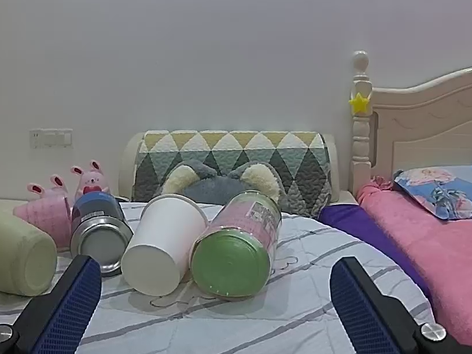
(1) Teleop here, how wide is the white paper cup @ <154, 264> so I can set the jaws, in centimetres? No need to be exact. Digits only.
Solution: 5
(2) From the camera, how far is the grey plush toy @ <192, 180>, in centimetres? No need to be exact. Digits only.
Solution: 110
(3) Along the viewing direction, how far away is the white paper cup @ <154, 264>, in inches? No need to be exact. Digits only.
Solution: 11
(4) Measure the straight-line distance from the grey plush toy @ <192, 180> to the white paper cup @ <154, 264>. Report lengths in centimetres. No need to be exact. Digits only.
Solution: 82
